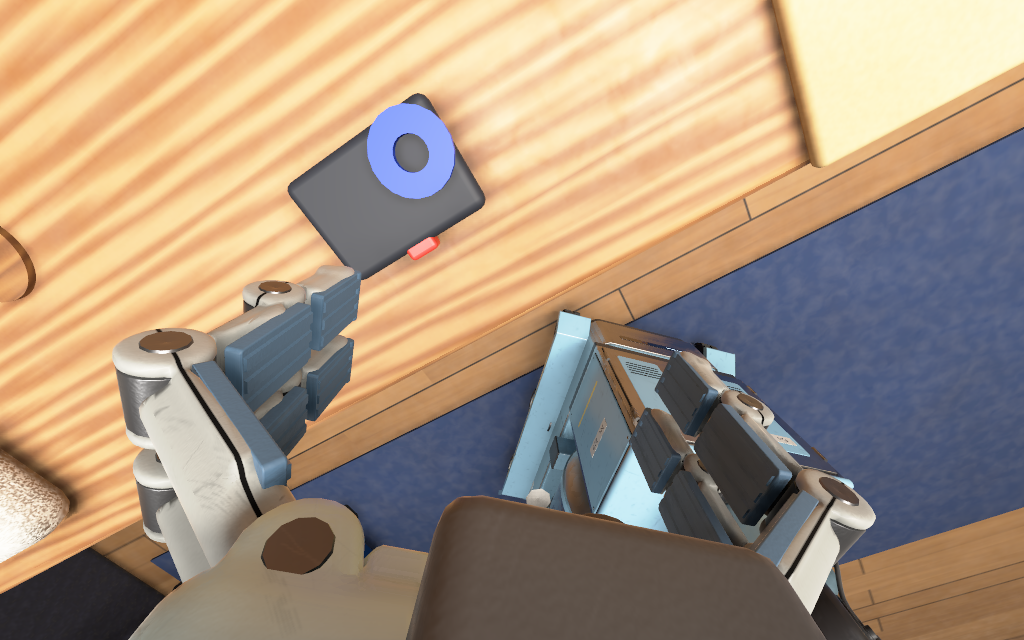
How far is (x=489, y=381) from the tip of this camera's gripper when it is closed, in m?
1.149

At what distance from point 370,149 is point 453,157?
0.059m

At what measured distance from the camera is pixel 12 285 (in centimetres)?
33.6

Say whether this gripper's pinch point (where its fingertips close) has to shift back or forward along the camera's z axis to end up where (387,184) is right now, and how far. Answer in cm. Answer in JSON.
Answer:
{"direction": "forward", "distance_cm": 12.4}

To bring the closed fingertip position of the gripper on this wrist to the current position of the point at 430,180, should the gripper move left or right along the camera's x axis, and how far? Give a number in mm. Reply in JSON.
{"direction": "left", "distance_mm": 58}

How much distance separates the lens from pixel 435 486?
1.457 m

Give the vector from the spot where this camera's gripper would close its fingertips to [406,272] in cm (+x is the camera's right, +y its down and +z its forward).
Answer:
(-9.4, -6.1, 18.8)

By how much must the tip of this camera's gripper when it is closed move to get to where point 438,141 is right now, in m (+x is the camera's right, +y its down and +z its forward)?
(-0.050, -0.143, 0.113)

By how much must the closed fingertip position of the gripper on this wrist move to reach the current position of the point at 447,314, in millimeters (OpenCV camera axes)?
(-60, -23, 205)

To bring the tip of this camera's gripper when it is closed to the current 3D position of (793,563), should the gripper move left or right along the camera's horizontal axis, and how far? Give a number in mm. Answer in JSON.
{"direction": "right", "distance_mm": 50}

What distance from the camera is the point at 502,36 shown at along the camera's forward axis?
0.267 metres

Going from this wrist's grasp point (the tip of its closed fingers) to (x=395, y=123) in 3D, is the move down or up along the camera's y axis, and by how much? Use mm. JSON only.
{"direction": "up", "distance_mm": 153}

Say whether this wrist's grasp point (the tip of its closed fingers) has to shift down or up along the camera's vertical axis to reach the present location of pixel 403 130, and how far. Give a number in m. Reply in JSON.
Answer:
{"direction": "up", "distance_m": 0.149}

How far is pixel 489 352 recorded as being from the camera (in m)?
1.233

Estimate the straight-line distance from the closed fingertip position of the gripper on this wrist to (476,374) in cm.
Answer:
113.8

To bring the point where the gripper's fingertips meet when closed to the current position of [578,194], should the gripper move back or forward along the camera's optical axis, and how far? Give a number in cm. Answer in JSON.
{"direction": "forward", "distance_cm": 16.1}

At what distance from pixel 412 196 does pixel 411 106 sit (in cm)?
5.9

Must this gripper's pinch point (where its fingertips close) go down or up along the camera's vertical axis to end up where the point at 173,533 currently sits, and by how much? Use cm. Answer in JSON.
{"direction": "down", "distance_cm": 2.5}

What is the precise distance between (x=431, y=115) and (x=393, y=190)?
0.192 feet

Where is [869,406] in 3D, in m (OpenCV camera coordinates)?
(1.250, 0.302, 1.302)
